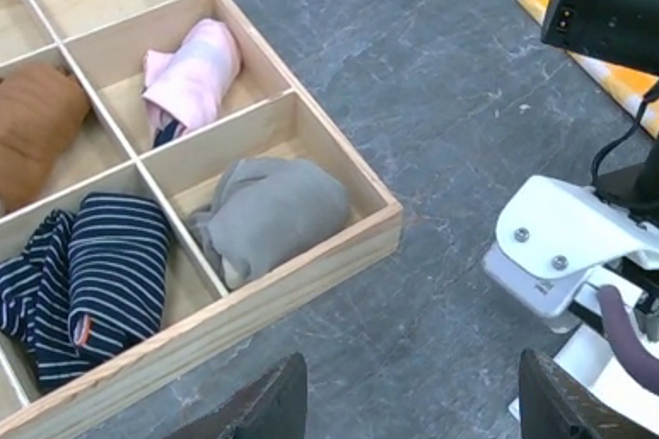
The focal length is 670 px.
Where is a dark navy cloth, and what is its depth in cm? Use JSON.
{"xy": [81, 296], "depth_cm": 34.1}
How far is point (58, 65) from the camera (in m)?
0.432
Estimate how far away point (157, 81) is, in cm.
42.1
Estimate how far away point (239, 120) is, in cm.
41.9
